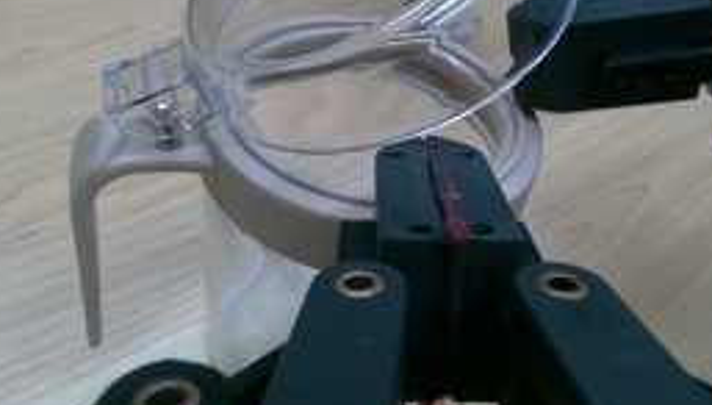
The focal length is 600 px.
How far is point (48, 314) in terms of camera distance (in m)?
0.191

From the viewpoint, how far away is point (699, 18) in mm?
118

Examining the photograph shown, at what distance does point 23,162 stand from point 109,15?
4.70 inches

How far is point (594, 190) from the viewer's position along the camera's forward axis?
0.898 ft

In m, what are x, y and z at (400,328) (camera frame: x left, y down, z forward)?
(-0.005, 0.013, 0.065)

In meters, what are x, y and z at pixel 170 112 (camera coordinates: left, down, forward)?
(0.037, -0.018, 0.121)

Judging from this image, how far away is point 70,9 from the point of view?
1.035 ft

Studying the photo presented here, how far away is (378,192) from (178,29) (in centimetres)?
26.5

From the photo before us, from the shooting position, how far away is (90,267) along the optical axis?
0.131 meters

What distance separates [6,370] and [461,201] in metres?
0.154

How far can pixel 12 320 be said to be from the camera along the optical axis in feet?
0.617

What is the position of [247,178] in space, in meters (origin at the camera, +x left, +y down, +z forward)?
(0.021, -0.005, 0.116)

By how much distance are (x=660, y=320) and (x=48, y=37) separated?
303 mm

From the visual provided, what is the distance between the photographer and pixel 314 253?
100mm

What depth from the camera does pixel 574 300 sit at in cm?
6.9

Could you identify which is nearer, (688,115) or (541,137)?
(541,137)

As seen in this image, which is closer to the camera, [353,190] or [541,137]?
[353,190]

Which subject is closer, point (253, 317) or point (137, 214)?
point (253, 317)

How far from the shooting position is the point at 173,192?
0.235m

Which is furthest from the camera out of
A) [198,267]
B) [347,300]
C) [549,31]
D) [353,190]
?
[198,267]

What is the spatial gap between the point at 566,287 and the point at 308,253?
43 millimetres

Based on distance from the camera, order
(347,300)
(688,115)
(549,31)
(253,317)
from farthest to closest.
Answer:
(688,115), (253,317), (549,31), (347,300)

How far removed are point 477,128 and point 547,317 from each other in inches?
3.06
